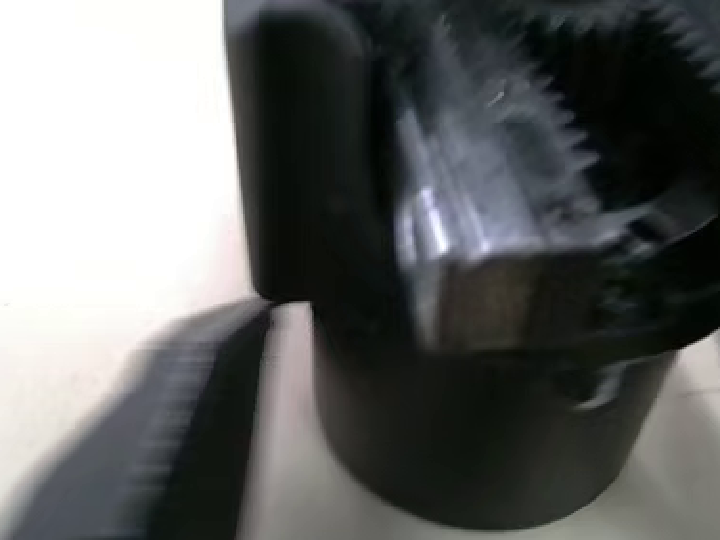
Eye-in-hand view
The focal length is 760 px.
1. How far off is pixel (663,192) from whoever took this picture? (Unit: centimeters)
Around 6.3 centimeters
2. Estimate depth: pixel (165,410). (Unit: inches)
Around 2.6 inches
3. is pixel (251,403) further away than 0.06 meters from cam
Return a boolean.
True
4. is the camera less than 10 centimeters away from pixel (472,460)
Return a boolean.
True
